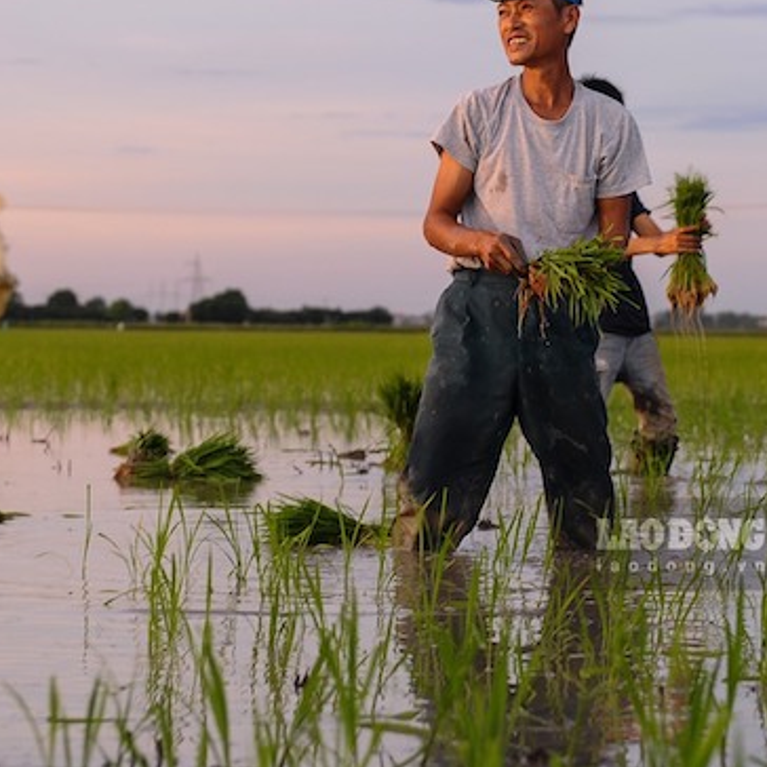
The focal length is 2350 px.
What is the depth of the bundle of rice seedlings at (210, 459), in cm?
1000.0
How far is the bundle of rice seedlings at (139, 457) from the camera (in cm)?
1025.0
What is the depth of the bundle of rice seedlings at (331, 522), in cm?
739.1
